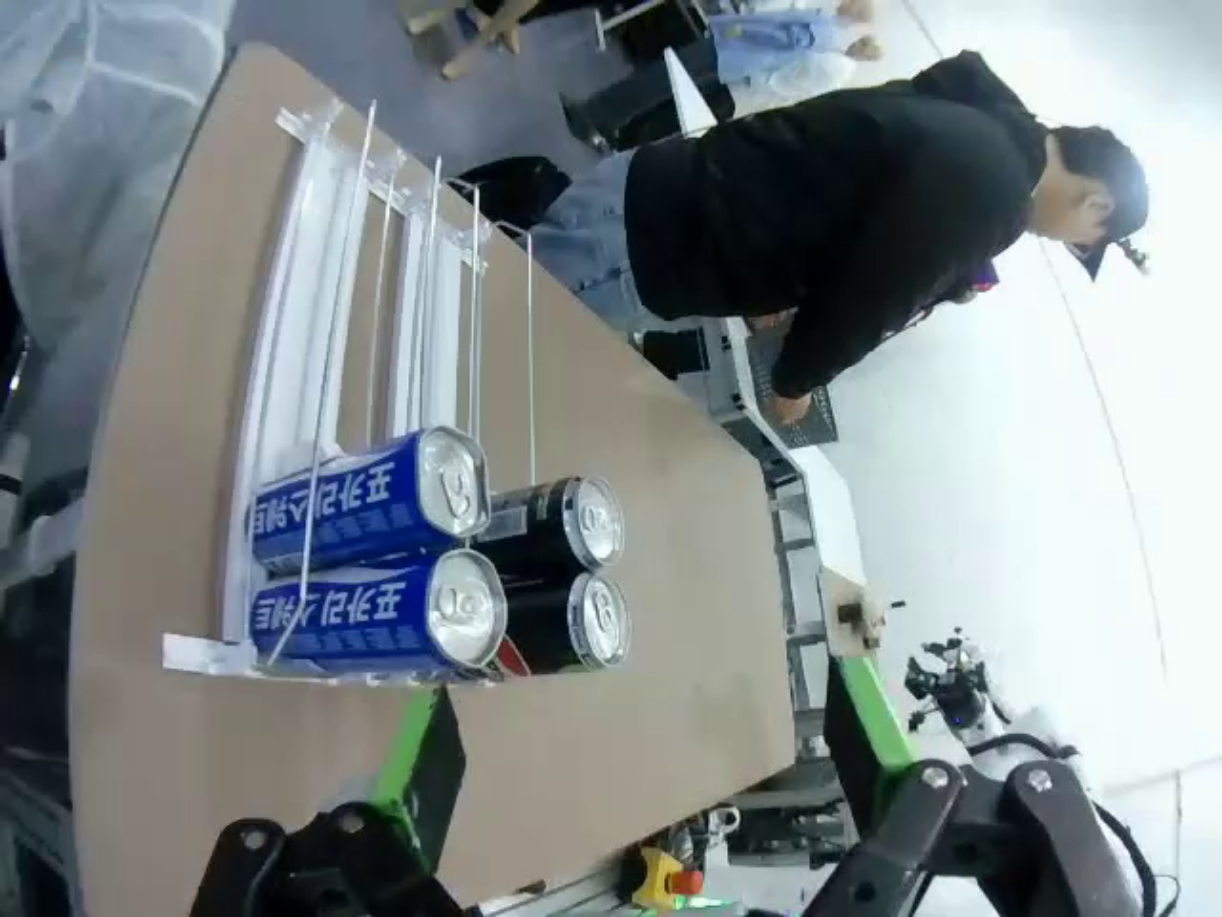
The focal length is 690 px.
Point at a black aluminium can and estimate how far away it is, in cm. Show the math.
Location: (566, 625)
Opposite edges: (565, 583), (572, 666)
Apparent size = sqrt((572 - 565)^2 + (666 - 583)^2) = 83 px
Physical size: about 4.5 cm
Distance from the camera = focal length * physical size / apparent size = 690 * 4.5 / 83 = 37.4 cm
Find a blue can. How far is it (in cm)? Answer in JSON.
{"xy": [405, 497], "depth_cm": 27.4}
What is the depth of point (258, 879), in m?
0.078
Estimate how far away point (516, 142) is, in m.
2.262
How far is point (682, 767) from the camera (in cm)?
76.7
